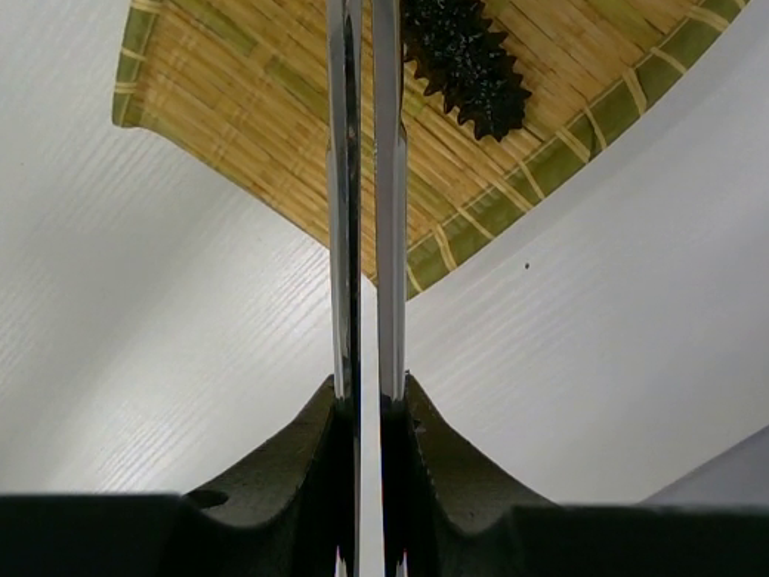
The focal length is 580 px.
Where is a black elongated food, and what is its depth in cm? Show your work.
Location: (462, 56)
Opposite edges: (418, 63), (490, 22)
Size in pixels = √((490 − 418)² + (63 − 22)²) = 83 px
Actual size ≈ 2.7 cm
Depth = focal length × actual size / size in pixels = 580 × 2.7 / 83 = 18.9 cm
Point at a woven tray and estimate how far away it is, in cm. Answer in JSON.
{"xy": [222, 64], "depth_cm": 19.9}
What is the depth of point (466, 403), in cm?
28.8
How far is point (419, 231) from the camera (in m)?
0.220
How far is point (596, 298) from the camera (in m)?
0.260
